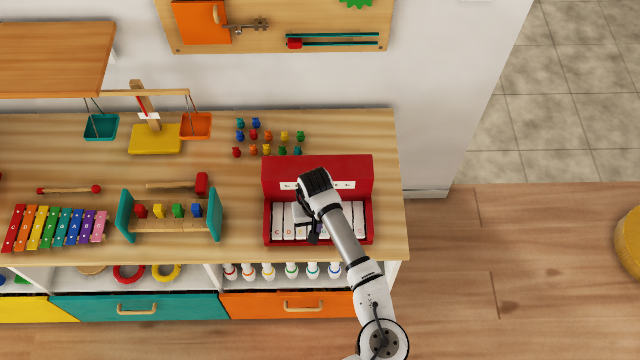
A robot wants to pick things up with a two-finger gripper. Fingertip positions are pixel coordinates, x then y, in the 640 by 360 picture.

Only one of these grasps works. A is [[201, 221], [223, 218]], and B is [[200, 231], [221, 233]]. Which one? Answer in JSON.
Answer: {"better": "A", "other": "slips"}

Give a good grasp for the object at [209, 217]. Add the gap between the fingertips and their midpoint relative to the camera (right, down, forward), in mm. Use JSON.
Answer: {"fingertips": [[202, 208], [225, 211]], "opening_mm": 62, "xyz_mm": [-284, 81, 1339]}

